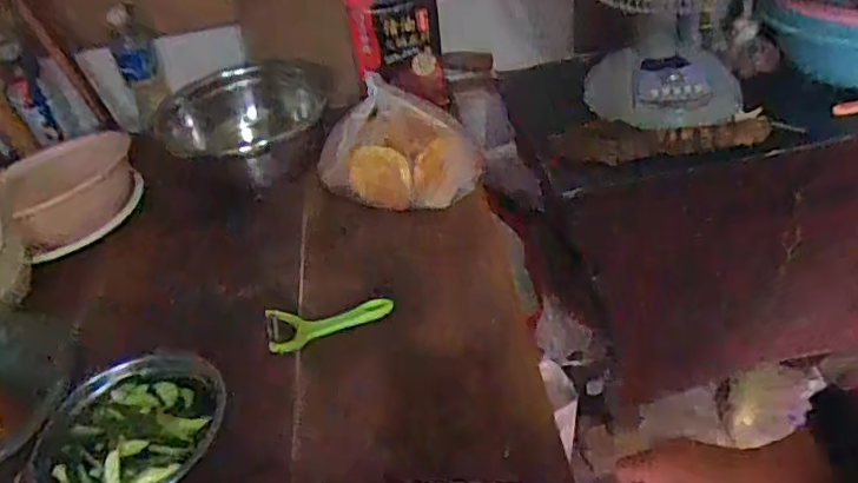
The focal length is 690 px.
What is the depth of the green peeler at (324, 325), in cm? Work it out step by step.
Endpoints: (266, 318), (394, 305)
Actual span: about 14.9 cm
Span in pixels = sqrt((394 - 266)^2 + (318 - 305)^2) = 129 px
Distance from the camera = focal length * actual span / span in pixels = 690 * 14.9 / 129 = 79.7 cm
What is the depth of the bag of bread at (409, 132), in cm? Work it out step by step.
Endpoints: (337, 122), (468, 193)
Actual span: about 20.8 cm
Span in pixels = sqrt((468 - 337)^2 + (193 - 122)^2) = 149 px
Distance from the camera = focal length * actual span / span in pixels = 690 * 20.8 / 149 = 96.3 cm
